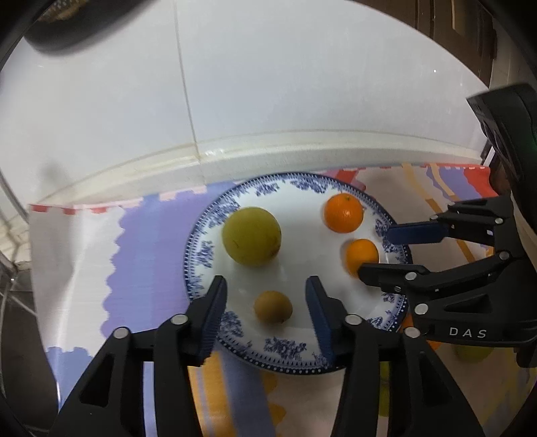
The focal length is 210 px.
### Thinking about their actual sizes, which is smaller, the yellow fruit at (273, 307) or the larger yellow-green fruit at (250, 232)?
yellow fruit

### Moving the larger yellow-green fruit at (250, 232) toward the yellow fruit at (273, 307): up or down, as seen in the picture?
down

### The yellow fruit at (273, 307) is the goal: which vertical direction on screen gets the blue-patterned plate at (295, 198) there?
down

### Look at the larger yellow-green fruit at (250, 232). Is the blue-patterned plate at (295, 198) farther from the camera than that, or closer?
farther

